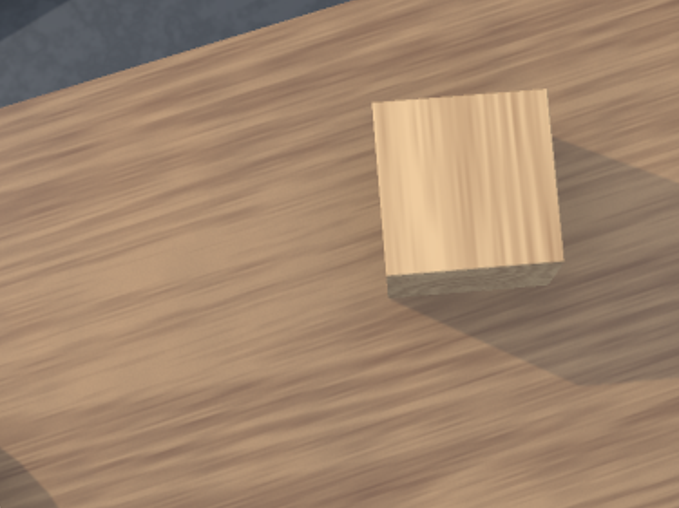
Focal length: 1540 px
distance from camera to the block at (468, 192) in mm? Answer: 502 millimetres
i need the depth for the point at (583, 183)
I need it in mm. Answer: 561 millimetres
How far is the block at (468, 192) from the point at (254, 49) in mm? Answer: 116 millimetres
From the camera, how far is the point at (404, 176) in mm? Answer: 504 millimetres
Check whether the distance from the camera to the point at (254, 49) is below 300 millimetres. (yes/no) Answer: no
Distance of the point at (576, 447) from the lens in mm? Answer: 546 millimetres
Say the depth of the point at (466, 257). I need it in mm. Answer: 499 millimetres
